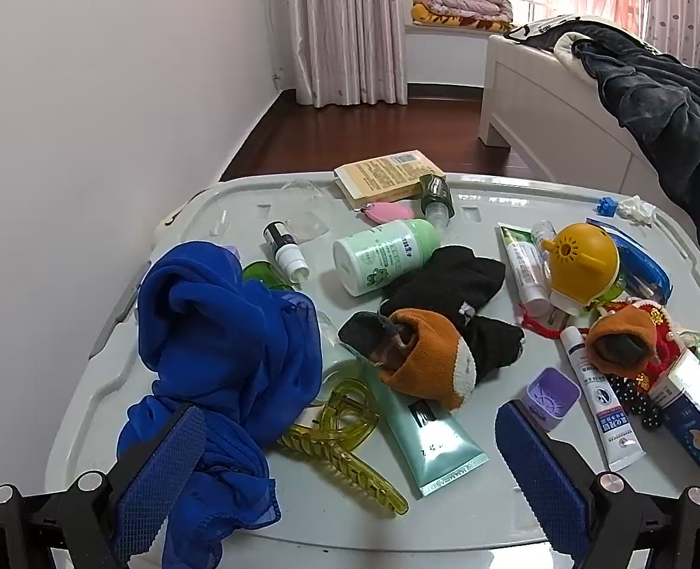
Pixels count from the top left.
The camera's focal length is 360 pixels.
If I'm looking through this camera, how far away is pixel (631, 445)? about 17.2 centimetres
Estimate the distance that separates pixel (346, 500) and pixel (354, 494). about 0.6 centimetres
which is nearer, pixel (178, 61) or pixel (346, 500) pixel (346, 500)
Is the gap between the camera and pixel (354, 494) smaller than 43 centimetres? yes
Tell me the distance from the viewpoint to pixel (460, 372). about 17.6 centimetres
